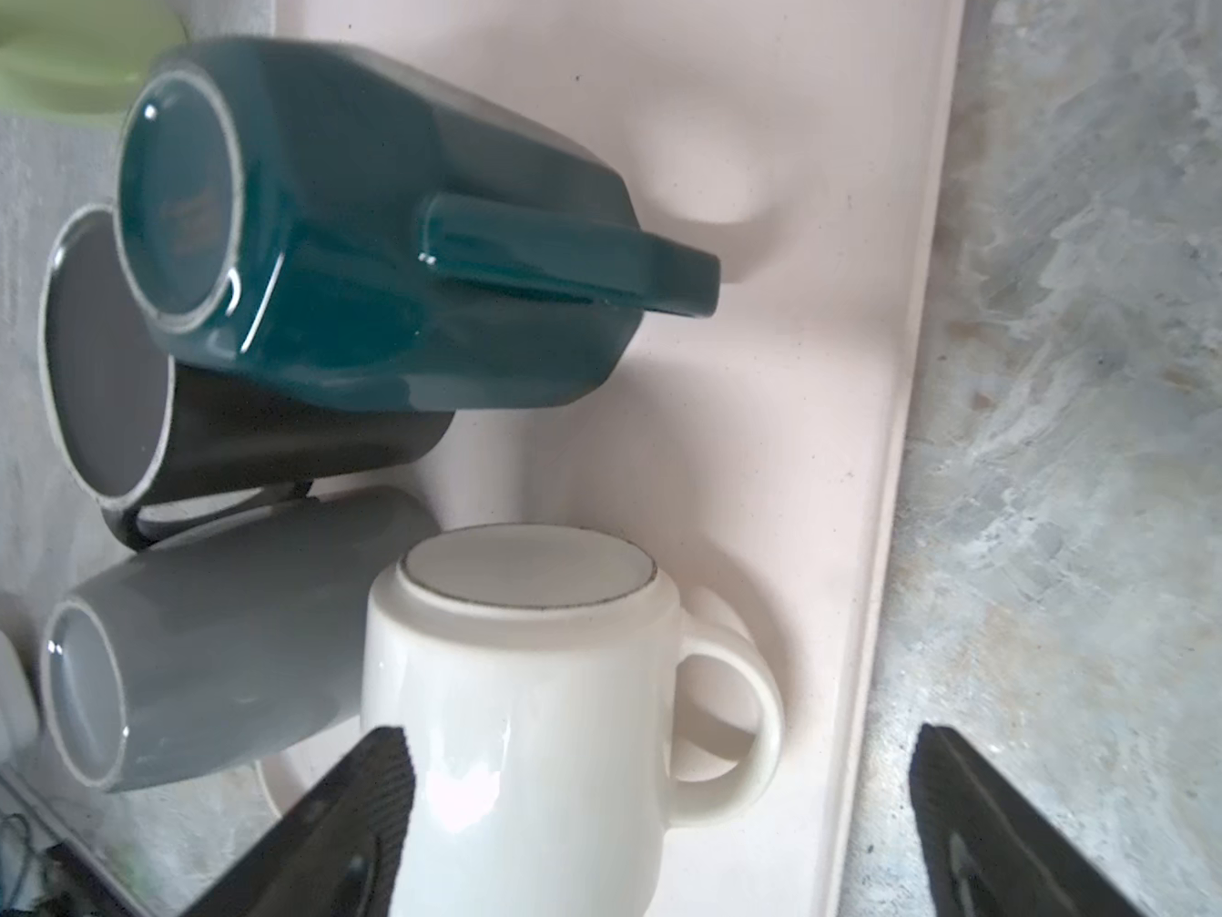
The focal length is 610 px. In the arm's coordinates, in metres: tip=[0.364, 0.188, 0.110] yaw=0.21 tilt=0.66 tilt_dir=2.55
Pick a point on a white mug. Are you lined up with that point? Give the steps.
White mug: at (531, 696)
Going straight down, the gripper lands at: (819, 586)
Error right in the image ≈ -0.045 m
Error up in the image ≈ -0.011 m
Image right, in the arm's axes = (cos(yaw), sin(yaw)) = (cos(0.21), sin(0.21)) = (0.978, 0.208)
Image up, in the arm's axes = (-sin(yaw), cos(yaw)) = (-0.208, 0.978)
Move = error right × image right + error up × image up = -0.045 × (0.978, 0.208) + (-0.011) × (-0.208, 0.978) = (-0.042, -0.020) m
Goal = tip + move = (0.364, 0.188) + (-0.042, -0.020) = (0.322, 0.168) m
Length of the move = √((-0.042)² + (-0.020)²) = 0.047 m
Lined up (within 0.02 m)? 0.047 ≥ 0.02, so no
